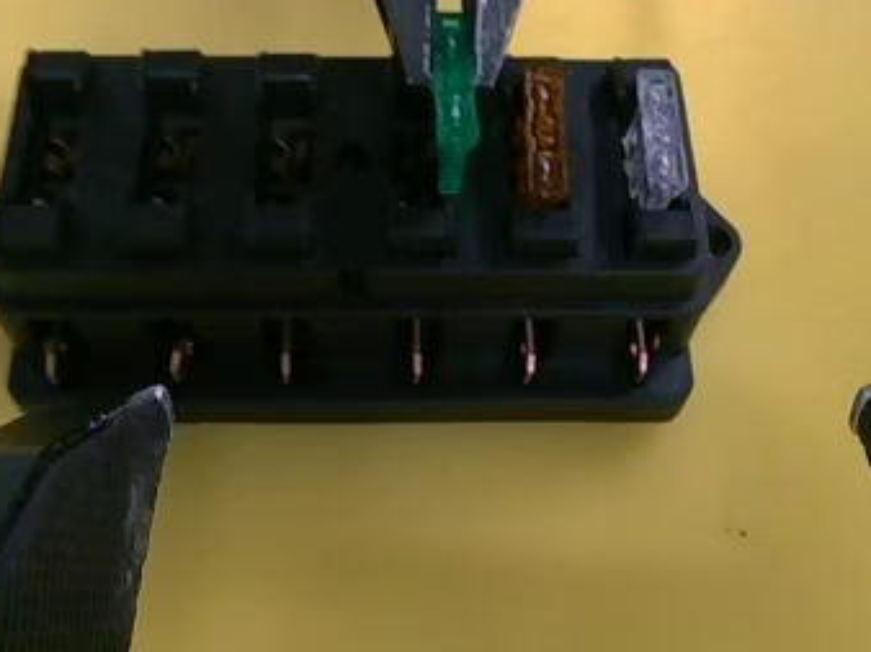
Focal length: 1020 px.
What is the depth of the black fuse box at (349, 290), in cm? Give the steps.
Actual size ≈ 4.7 cm
Endpoints: (347, 419), (353, 61)
Size in the image = √((353 − 347)² + (419 − 61)²) = 358 px
Depth = focal length × actual size / size in the image = 1020 × 4.7 / 358 = 13.4 cm
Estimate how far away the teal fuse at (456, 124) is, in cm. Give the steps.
Actual size ≈ 2.0 cm
Endpoints: (451, 13), (460, 191)
Size in the image = √((460 − 451)² + (191 − 13)²) = 178 px
Depth = focal length × actual size / size in the image = 1020 × 2.0 / 178 = 11.5 cm
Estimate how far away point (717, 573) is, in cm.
13.6
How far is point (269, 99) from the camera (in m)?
0.131
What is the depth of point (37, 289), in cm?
12.2
